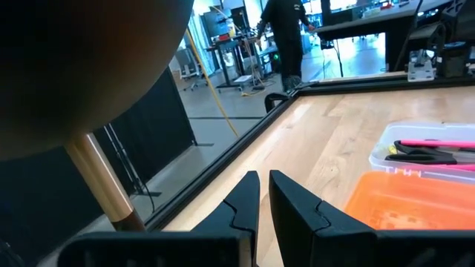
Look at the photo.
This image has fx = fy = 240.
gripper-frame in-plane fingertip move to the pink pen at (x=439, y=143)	270 millimeters right and 69 millimeters down
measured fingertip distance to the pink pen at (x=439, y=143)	352 millimeters
